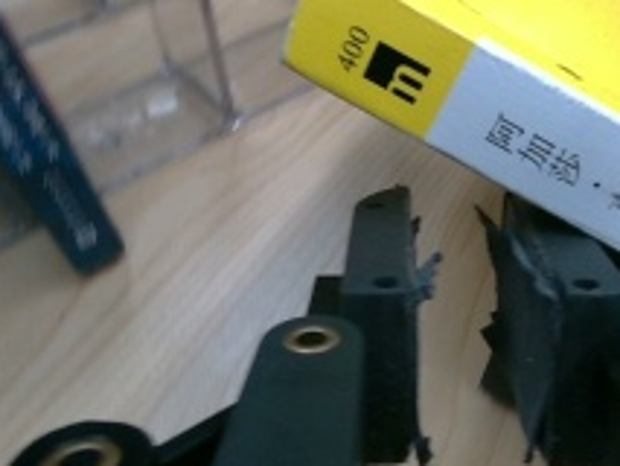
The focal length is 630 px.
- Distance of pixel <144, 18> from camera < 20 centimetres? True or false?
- False.
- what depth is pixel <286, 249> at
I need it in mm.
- 209 millimetres.
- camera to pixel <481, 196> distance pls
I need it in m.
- 0.219 metres.
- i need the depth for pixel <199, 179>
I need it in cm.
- 23.3 centimetres.
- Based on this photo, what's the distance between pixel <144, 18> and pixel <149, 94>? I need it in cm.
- 5.6 centimetres.
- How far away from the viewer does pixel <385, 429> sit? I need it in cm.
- 8.4 centimetres.
